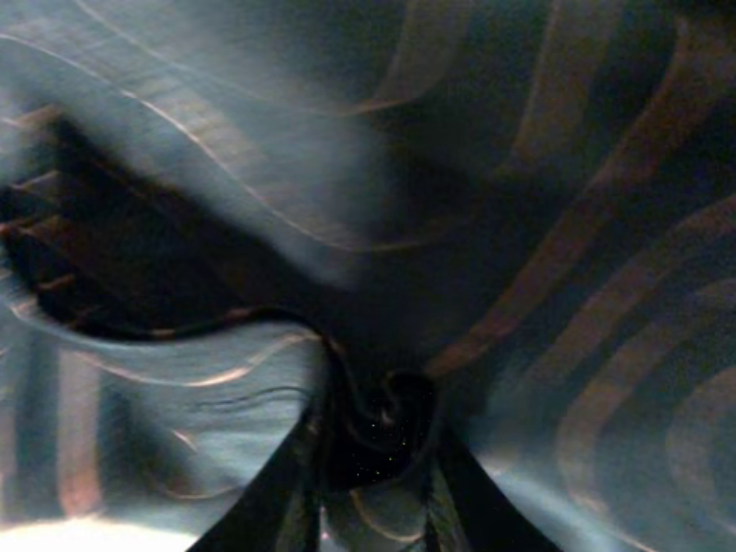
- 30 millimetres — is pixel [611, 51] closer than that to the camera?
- Nope.
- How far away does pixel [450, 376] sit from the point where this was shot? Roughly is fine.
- 86 millimetres.
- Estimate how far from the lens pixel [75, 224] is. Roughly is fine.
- 84 millimetres.
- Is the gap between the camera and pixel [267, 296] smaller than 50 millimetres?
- Nope.
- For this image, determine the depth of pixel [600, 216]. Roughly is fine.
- 73 millimetres.
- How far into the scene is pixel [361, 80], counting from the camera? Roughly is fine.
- 70 millimetres.
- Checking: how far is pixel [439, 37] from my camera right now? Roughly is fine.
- 70 millimetres.
